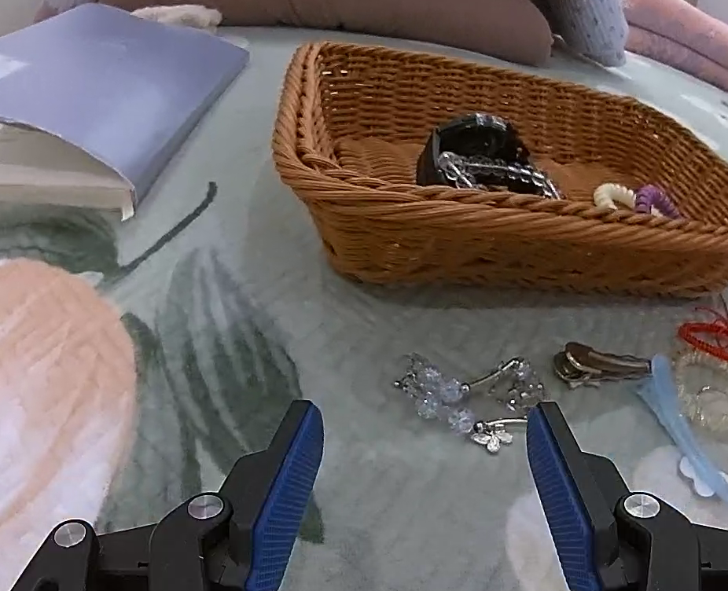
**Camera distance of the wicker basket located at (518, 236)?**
0.161 meters

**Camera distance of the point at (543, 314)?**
0.216 meters

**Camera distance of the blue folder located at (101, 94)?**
0.249 meters

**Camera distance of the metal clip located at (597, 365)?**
0.186 meters

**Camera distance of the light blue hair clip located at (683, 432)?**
0.164 meters

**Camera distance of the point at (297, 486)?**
0.096 meters

